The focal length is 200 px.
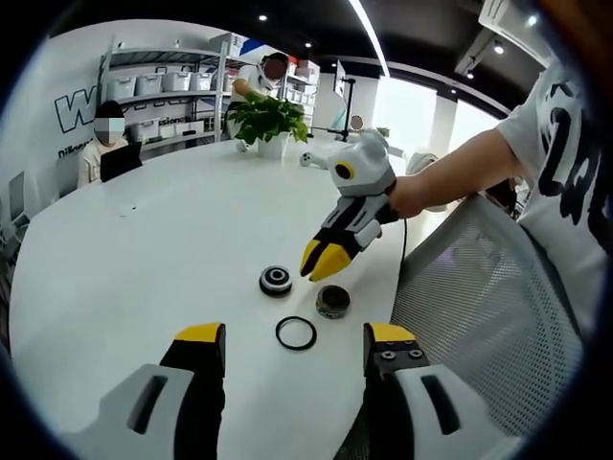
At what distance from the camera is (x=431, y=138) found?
3.984 metres

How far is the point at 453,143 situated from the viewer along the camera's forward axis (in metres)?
3.715

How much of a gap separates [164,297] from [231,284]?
0.100 metres

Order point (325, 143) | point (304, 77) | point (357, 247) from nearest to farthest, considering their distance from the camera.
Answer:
point (357, 247) < point (325, 143) < point (304, 77)

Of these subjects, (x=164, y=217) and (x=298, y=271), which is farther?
(x=164, y=217)

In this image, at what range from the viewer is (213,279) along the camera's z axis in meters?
0.261

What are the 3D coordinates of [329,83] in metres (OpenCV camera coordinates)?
(0.720, -4.051, 4.416)

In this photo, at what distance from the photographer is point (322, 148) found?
4.243 feet

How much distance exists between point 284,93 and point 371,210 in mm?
3918

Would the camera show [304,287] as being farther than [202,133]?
No

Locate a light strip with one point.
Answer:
(362, 14)

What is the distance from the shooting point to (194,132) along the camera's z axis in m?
2.090

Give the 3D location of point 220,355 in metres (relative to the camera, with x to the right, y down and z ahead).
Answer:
(-0.040, 0.060, 0.081)

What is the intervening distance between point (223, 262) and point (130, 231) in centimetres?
24.7

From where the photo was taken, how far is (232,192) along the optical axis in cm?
51.7

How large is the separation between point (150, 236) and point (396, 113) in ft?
18.340

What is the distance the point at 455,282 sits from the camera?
8.37 inches

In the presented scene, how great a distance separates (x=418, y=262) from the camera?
31.9 centimetres
